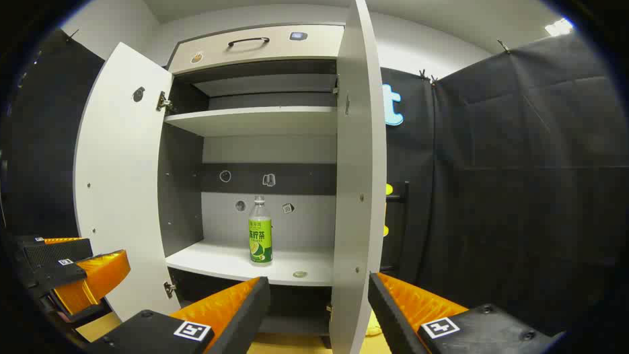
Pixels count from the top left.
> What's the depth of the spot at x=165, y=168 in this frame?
Estimated at 50.3 centimeters.
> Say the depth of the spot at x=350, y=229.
Approximately 29.7 centimeters.
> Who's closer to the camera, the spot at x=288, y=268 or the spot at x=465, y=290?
The spot at x=288, y=268 is nearer.
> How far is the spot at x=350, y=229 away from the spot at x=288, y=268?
Approximately 35.1 centimeters.
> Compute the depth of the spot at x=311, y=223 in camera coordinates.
Roughly 77.9 centimeters from the viewpoint.
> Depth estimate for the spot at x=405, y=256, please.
The spot at x=405, y=256 sits about 109.1 centimeters away.
